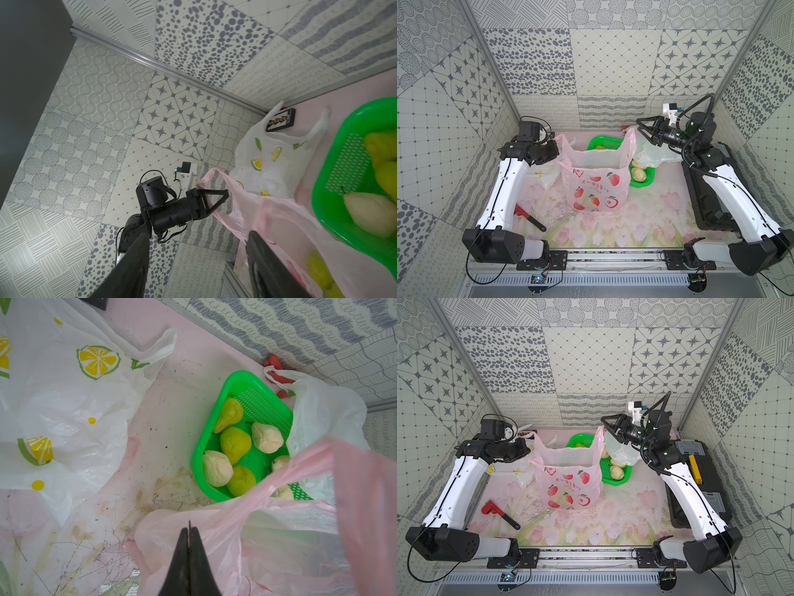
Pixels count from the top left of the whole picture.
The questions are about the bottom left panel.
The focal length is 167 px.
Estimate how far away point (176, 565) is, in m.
0.068
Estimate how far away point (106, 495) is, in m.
0.310
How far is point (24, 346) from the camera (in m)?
0.236
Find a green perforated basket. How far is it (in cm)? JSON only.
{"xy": [259, 406], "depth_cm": 42.1}
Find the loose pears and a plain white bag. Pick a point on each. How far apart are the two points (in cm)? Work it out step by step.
Loose pears: at (234, 447), depth ≈ 37.1 cm
Plain white bag: at (326, 414), depth ≈ 42.8 cm
Difference in the image plane ≈ 26.3 cm
Depth difference = 42.8 - 37.1 = 5.7 cm
Distance = sqrt(difference in the image plane^2 + depth difference^2) = sqrt(26.3^2 + 5.7^2) = 26.9 cm
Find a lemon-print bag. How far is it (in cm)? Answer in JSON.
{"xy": [58, 400], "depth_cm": 24.4}
